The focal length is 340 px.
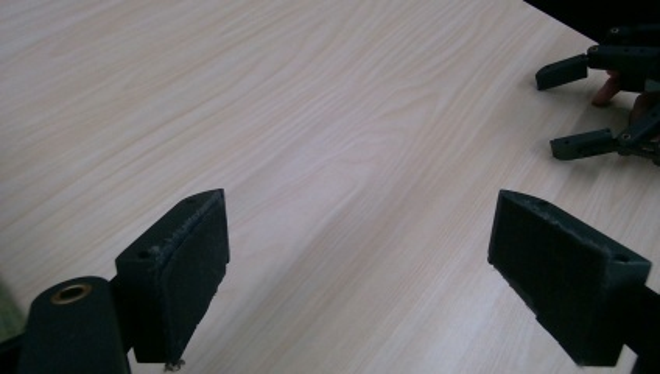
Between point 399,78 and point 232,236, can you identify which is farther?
point 399,78

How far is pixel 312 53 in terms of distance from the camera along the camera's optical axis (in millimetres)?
314

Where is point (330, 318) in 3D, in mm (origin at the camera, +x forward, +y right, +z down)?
(207, 1, 82)

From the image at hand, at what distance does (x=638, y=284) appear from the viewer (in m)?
0.062

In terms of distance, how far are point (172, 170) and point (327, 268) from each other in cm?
13.1

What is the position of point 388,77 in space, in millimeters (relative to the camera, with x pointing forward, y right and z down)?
(312, 55, -101)

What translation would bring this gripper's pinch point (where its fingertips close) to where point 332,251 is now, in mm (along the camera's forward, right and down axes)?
(115, -8, 37)

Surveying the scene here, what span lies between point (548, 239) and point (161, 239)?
0.277 ft

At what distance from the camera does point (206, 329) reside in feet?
0.643

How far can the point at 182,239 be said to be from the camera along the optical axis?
0.072 metres

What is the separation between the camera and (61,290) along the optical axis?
0.061m

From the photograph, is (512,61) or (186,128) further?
(512,61)

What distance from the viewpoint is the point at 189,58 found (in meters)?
0.294

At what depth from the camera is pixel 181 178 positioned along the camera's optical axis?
23.8cm

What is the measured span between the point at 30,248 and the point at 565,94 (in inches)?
18.04

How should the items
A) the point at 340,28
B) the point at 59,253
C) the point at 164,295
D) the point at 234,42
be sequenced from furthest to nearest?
the point at 340,28 → the point at 234,42 → the point at 59,253 → the point at 164,295

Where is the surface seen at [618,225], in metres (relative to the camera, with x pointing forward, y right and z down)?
(0.267, 0.232, 0.031)

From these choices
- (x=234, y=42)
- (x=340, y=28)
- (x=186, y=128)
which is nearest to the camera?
(x=186, y=128)

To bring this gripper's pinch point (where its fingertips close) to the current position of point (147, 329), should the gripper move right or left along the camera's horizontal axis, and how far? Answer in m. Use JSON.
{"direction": "left", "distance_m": 0.046}

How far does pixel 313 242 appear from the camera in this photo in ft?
0.751

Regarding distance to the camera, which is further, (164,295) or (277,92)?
(277,92)

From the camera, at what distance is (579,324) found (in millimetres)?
68

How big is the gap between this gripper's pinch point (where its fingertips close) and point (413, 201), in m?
0.150

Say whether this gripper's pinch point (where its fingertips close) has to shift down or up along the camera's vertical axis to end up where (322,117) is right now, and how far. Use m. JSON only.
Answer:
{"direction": "up", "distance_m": 0.063}

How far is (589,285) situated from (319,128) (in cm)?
22.6

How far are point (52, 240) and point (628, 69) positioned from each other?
0.449 m

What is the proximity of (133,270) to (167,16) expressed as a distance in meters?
0.330
